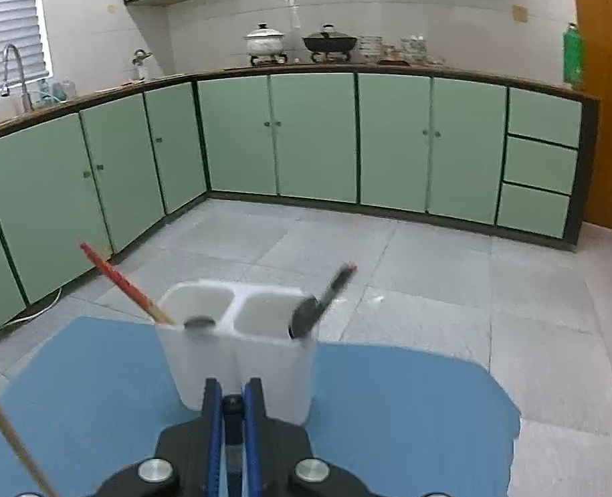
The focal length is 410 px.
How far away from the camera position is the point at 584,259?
165.4cm

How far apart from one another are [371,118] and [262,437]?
1.90 m

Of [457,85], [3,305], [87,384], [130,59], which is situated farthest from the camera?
[130,59]

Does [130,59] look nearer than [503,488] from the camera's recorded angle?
No

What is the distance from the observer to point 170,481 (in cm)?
6.5

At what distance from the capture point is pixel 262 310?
1.195ft

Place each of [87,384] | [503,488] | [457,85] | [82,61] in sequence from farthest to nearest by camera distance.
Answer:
[82,61]
[457,85]
[87,384]
[503,488]

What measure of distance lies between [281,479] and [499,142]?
1.88 metres

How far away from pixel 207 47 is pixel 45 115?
149.2 cm

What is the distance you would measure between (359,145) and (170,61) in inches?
60.18

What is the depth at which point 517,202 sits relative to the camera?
1.73m

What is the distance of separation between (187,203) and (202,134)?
1.327 feet

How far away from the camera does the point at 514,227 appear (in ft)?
5.87

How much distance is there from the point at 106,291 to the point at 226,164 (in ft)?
3.45

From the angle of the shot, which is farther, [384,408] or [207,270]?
[207,270]

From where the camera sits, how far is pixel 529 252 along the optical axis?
5.595ft

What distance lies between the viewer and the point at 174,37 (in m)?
2.47

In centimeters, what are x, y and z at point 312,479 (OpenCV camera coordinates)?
(0.3, 4.4, 7.0)

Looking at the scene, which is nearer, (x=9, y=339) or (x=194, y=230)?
(x=9, y=339)

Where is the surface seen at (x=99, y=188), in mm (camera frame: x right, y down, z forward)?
(-841, -268, 1540)

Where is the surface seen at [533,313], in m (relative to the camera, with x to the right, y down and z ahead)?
(0.835, 0.206, 1.312)

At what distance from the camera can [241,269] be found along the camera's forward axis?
1.62 metres

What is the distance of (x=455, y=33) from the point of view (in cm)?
190.5
